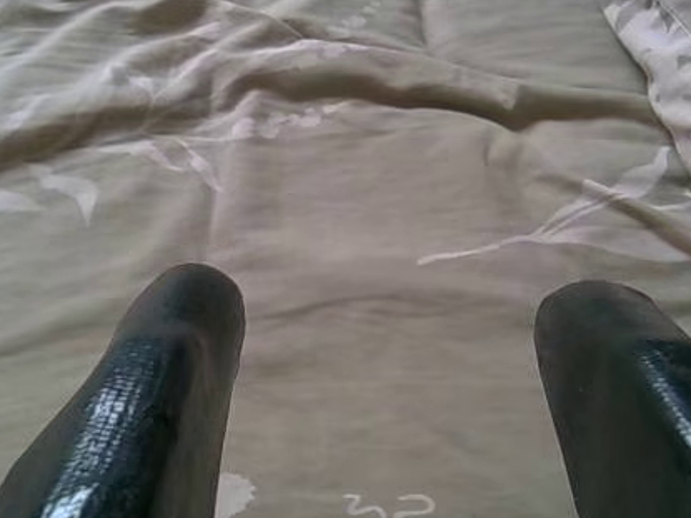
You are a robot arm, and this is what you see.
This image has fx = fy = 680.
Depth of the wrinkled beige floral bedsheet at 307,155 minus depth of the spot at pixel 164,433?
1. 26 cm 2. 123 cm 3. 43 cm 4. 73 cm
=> 1
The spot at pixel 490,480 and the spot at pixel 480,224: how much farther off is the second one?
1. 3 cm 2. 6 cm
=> 2
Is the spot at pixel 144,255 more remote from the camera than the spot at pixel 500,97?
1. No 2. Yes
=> 1
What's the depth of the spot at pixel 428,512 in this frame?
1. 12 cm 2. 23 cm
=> 2
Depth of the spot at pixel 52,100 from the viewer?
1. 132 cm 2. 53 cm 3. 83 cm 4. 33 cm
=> 4
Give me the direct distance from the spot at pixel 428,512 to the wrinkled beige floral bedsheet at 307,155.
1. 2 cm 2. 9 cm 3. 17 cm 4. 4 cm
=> 3
